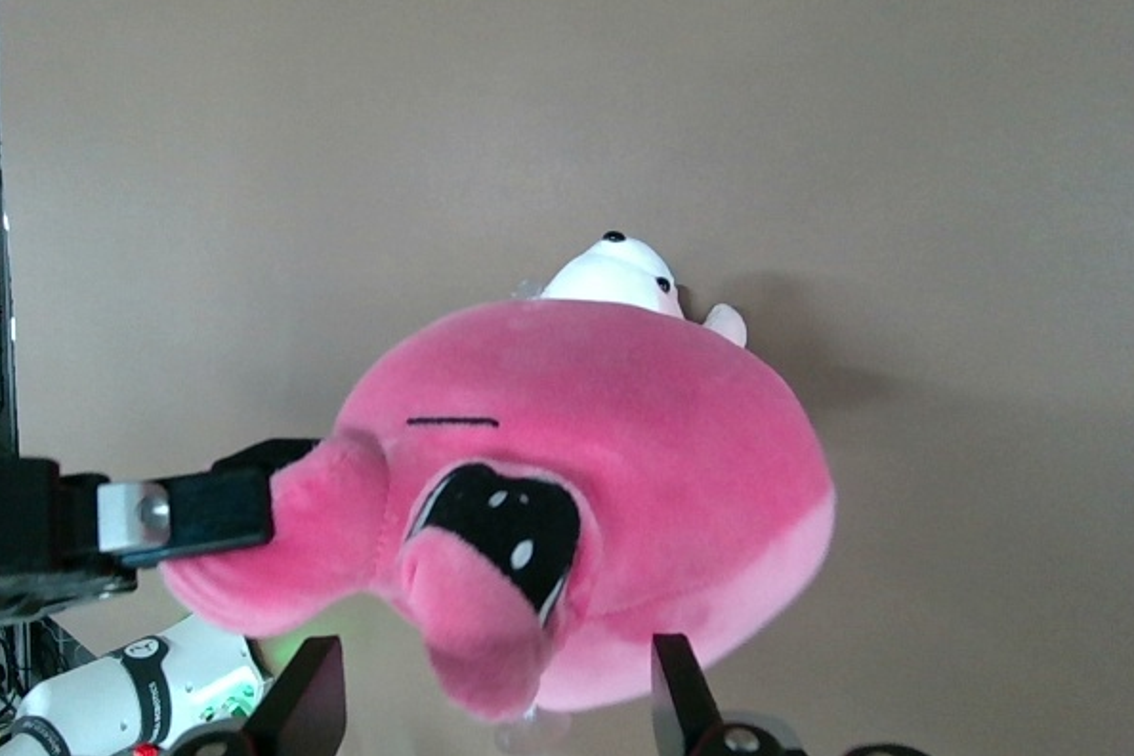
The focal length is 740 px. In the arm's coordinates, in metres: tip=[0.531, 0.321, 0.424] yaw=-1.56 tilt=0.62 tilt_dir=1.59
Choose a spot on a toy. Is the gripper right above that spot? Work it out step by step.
Toy: at (564, 482)
Going straight down, the gripper lands at: (615, 586)
Error right in the image ~ -0.018 m
Error up in the image ~ 0.027 m
Image right, in the arm's axes = (cos(yaw), sin(yaw)) = (cos(-1.56), sin(-1.56)) = (0.011, -1.000)
Image up, in the arm's axes = (-sin(yaw), cos(yaw)) = (1.000, 0.011)
Move = error right * image right + error up * image up = -0.018 * (0.011, -1.000) + 0.027 * (1.000, 0.011) = (0.027, 0.018) m
New position = tip + move = (0.531, 0.321) + (0.027, 0.018) = (0.558, 0.339) m
Length of the move = sqrt(0.027**2 + 0.018**2) = 0.032 m
Lined up (within 0.02 m)? 0.032 >= 0.02, so no
